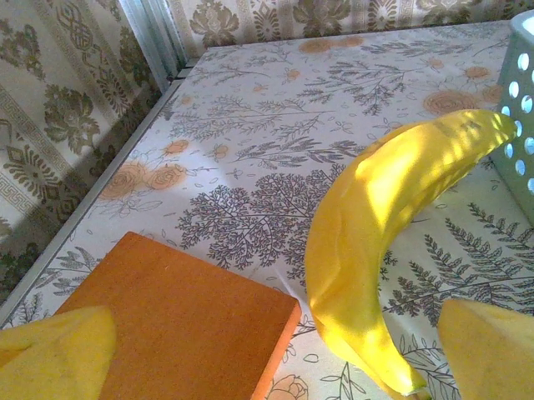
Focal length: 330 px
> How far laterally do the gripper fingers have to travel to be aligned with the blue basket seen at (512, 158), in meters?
0.140 meters to the right
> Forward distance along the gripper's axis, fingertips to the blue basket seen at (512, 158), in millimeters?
~111 millimeters
